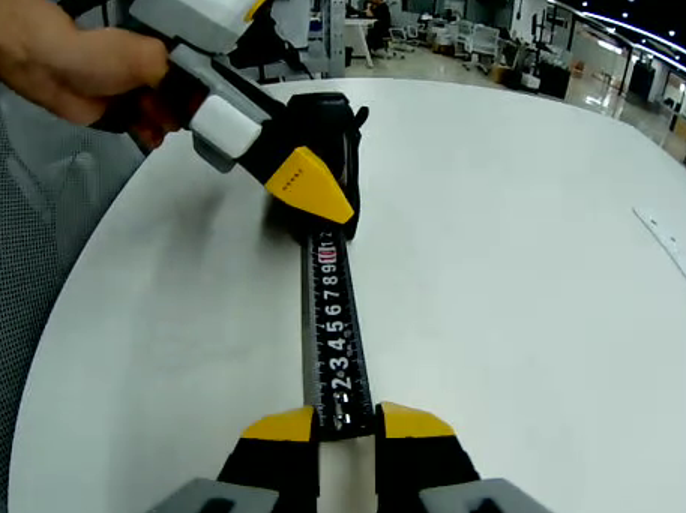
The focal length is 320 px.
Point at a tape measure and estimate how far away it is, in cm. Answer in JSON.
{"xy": [336, 380], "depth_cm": 12.4}
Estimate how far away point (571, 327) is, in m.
0.16
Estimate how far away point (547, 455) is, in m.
0.11
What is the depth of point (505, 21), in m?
4.10
